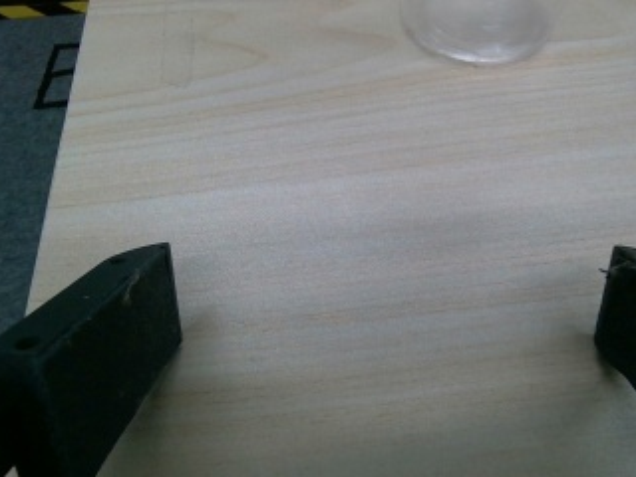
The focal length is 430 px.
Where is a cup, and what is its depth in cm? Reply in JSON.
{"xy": [483, 32], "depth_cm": 13.7}
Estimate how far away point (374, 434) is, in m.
0.089
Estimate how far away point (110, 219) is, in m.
0.112
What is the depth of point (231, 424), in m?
0.090
